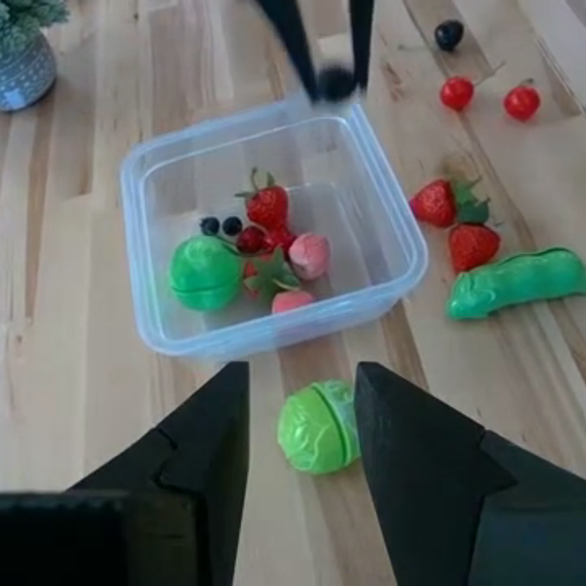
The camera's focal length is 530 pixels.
- Which way should the camera pan to bring the green ball-shaped toy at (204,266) to the centre of the view, right or left?
- left
- The arm nudges the green ball-shaped toy directly toward the red strawberry at (472,236). In which image direction does the green ball-shaped toy move, right or left?
- right
- Which half of the photo would you search to find the long green veggie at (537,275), left or right?
- right
- If the arm on the image's left takes whichever of the two is further left, which does it take, the red strawberry at (472,236) or the green ball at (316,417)?
- the green ball
- After a vertical cut through the gripper's center, which piece, left or right, should I keep to hold on to the long green veggie?
- right
